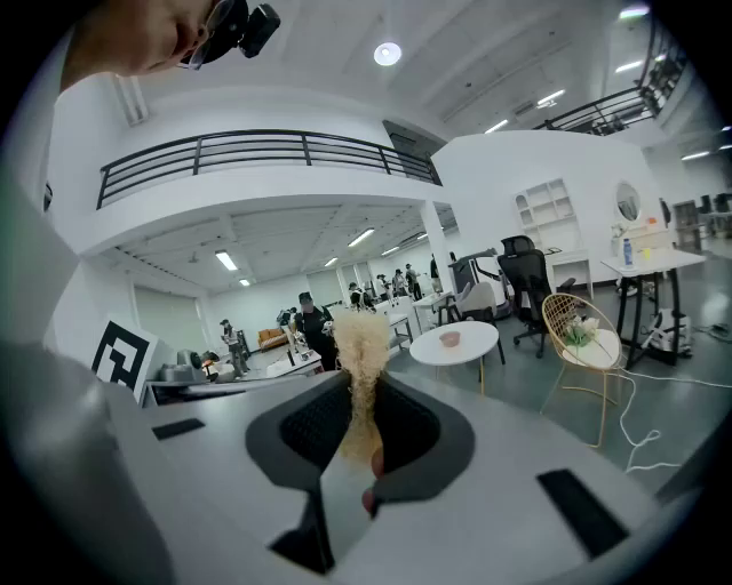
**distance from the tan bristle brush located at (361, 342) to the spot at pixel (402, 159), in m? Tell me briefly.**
About 4.10 m.

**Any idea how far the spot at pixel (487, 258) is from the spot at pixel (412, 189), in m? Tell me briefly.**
About 1.82 m, straight-line.

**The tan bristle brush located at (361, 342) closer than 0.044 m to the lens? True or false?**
false

